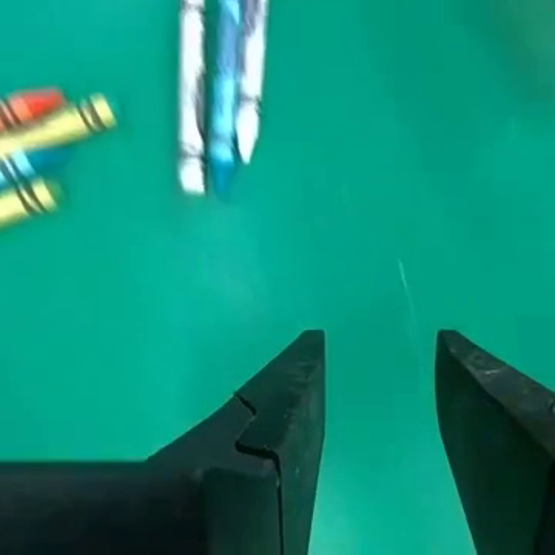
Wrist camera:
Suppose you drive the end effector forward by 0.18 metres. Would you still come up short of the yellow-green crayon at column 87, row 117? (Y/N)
N.

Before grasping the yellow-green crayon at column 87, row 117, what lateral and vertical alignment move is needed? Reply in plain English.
The lateral and vertical move bringing the gripper in line with the yellow-green crayon at column 87, row 117 is 0.110 metres left and 0.044 metres up.

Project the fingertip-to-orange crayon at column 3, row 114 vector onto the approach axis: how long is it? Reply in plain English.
For the fingertips to be even with the orange crayon at column 3, row 114, the arm must advance 0.106 metres.

